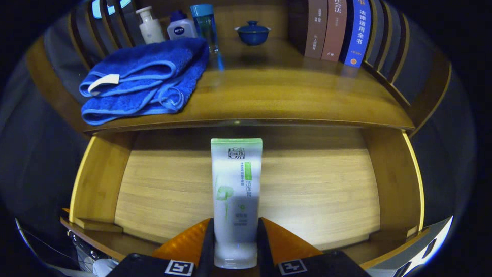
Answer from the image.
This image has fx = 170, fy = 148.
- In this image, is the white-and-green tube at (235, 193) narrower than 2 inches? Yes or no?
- yes
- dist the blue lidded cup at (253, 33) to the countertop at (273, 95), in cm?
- roughly 19.2 centimeters
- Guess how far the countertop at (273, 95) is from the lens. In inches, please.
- roughly 7.3 inches
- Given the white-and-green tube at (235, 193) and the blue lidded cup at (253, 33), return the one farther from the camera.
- the blue lidded cup
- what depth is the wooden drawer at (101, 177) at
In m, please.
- roughly 0.213 meters
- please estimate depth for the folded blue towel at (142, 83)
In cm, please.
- roughly 15.8 centimeters
